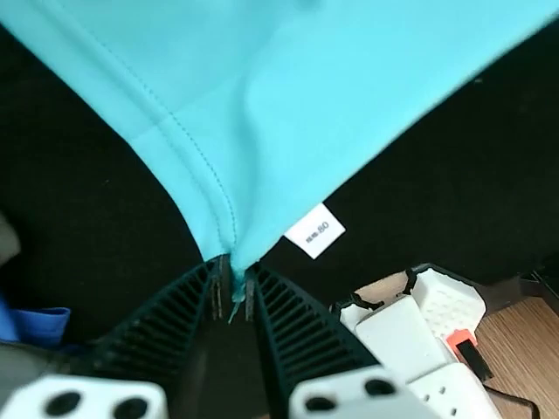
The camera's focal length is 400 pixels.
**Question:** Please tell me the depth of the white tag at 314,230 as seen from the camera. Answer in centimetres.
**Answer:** 22.1

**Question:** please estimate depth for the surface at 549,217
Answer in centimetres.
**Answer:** 23.9

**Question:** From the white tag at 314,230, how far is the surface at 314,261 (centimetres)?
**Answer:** 2.2

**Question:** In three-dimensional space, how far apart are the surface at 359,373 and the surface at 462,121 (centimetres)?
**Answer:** 15.8

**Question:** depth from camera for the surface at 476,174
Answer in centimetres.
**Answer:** 21.4

